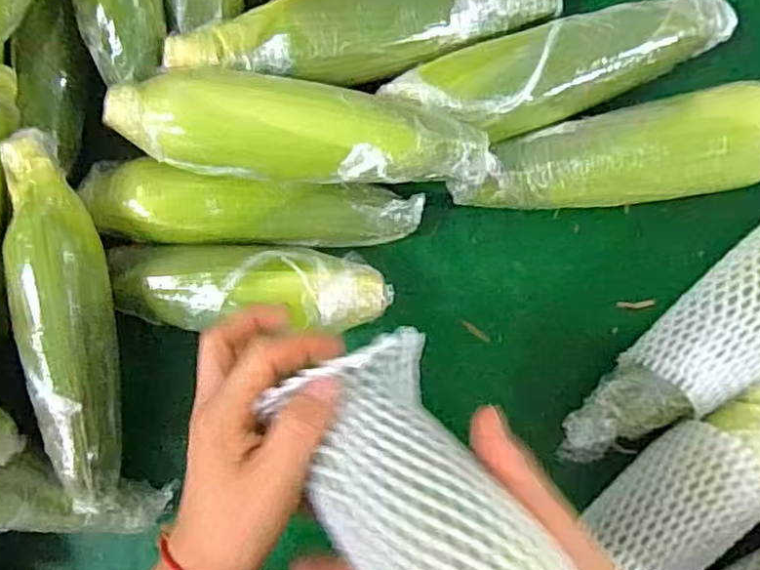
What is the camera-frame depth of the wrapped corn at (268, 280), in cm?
45.5
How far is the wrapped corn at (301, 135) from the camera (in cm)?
42.0
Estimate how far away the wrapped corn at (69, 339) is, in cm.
43.2
